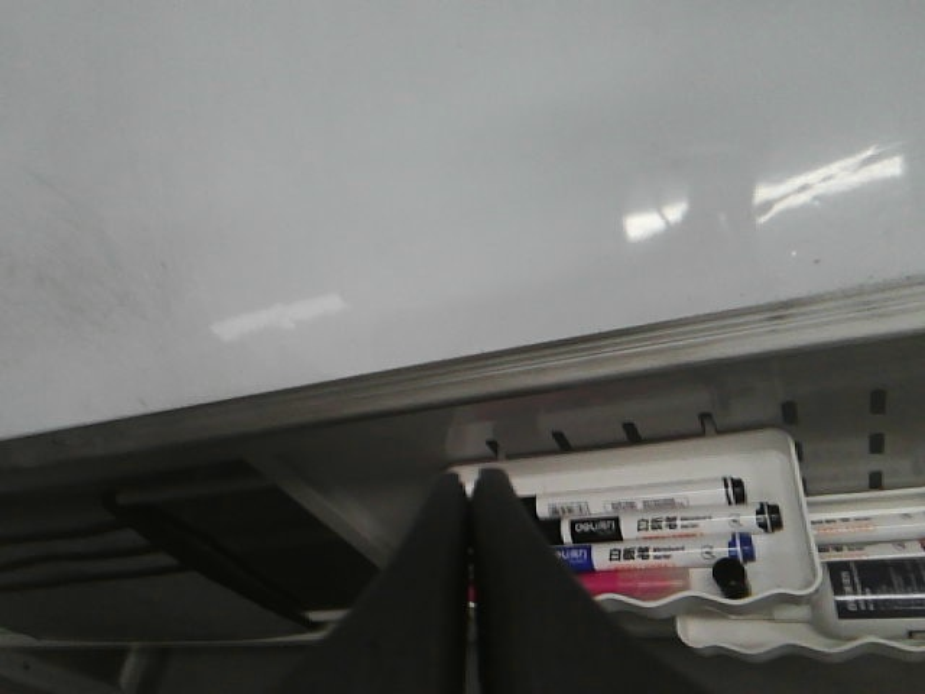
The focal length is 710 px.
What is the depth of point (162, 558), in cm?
57.0
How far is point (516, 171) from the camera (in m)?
0.269
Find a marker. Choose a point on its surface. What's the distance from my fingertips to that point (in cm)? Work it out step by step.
Where the fingertips would meet: pixel (472, 524), depth ~ 11.7 cm
Marker: pixel (727, 490), depth ~ 37.9 cm
Ahead = object depth - fingertip depth = 37.9 - 11.7 = 26.2 cm
Right of the fingertips ~ 13.8 cm
Down from the fingertips ~ 5.3 cm
Total distance = sqrt(ahead**2 + right**2 + down**2) = sqrt(26.2**2 + 13.8**2 + 5.3**2) = 30.1 cm
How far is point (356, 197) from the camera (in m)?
0.293
